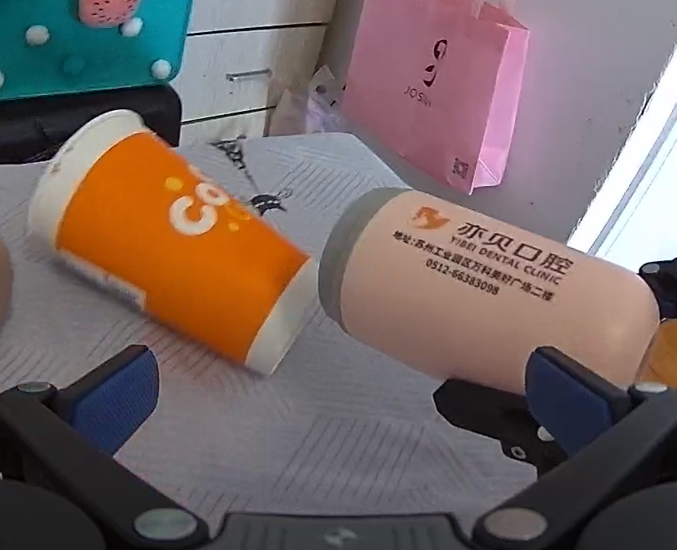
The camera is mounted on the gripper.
- Tell which is farther away: the spot at pixel column 26, row 25 or the spot at pixel column 516, row 183.
- The spot at pixel column 516, row 183.
- How far away does the spot at pixel column 266, row 129 sit from the point where this was shot? (in inches)
- ~49.1 inches.
- Is it more than 50 inches from the camera to the spot at pixel column 556, row 81? (yes/no)
- No.
- Give the depth of the spot at pixel column 209, row 69 relative to the camera. (in inches)
- ~40.9 inches.
- What's the z-distance of the spot at pixel column 88, row 61 from the camera? (in inches)
- ~26.1 inches.
- For this image, determine the depth of the spot at pixel column 453, row 249. (in inches)
- ~7.6 inches.
- In the actual world, the spot at pixel column 88, row 61 is how far from the spot at pixel column 453, row 249? (in inches)
- ~25.2 inches.
